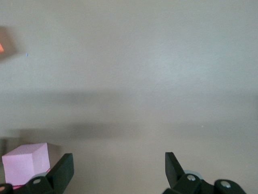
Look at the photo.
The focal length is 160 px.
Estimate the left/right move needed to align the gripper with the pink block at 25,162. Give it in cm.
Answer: From here, 19.5 cm to the left.
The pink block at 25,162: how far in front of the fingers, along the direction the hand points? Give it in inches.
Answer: 5.3 in.
